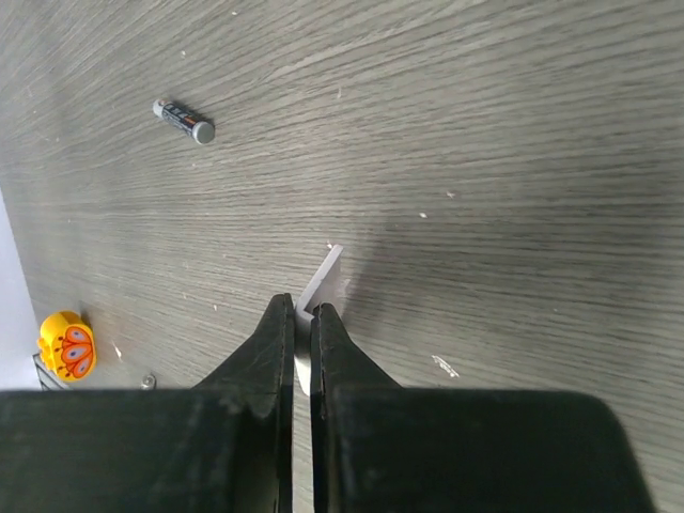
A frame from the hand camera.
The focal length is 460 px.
Q1. Using depth, how far is the thin white strip located at 321,278 from the battery located at 184,121, in cm?
A1. Approximately 11.9 centimeters.

Q2. How far from the camera would you say the spot at pixel 574,249 is, in cm?
A2. Approximately 12.0 centimeters.

Q3. distance from the spot at pixel 119,162 to the spot at pixel 141,179, in cm?
A3. Approximately 3.2 centimeters.

Q4. Give the depth of the thin white strip located at 321,278 relative to the camera. In cm, please.
A4. Approximately 14.7 centimeters.

Q5. Could you tell me how far apart the spot at pixel 574,249 and the spot at pixel 363,298 really are, in cm?
A5. Approximately 7.6 centimeters.

